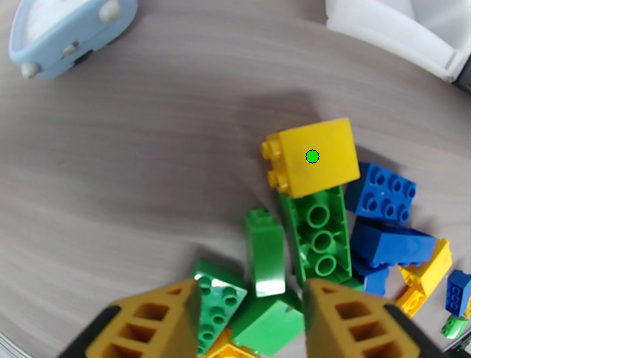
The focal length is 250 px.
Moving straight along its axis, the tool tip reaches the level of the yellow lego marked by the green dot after 46 mm.
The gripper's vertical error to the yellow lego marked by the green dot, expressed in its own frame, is 38 mm up.
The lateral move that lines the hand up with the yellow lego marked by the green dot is 29 mm to the right.
